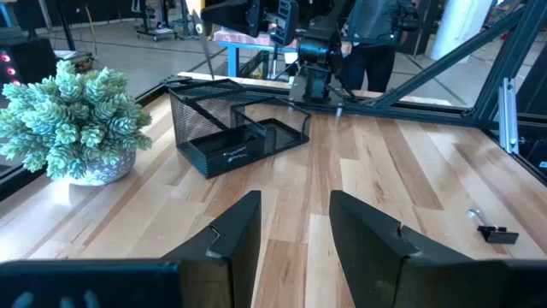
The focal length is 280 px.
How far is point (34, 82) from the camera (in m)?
2.66
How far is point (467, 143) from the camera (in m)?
0.54
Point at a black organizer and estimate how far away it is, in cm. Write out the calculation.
Pixel: (234, 129)
Edges: (235, 82), (249, 162)
Span in the image = √((249 − 235)² + (162 − 82)²) = 81 px
Physical span ≈ 13.4 cm
Distance = focal length × physical span / span in the image = 280 × 13.4 / 81 = 46.3 cm
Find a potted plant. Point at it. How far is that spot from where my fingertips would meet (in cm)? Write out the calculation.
Where the fingertips would meet: at (301, 205), depth ≈ 11.0 cm
Potted plant: at (73, 119), depth ≈ 28.7 cm
Forward = object depth − fingertip depth = 28.7 − 11.0 = 17.7 cm
Right of the fingertips ≈ -22.2 cm
Down from the fingertips ≈ -5.8 cm
Distance = √(forward² + right² + down²) = √(17.7² + (-22.2)² + (-5.8)²) = 29.0 cm
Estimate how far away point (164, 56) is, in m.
3.81
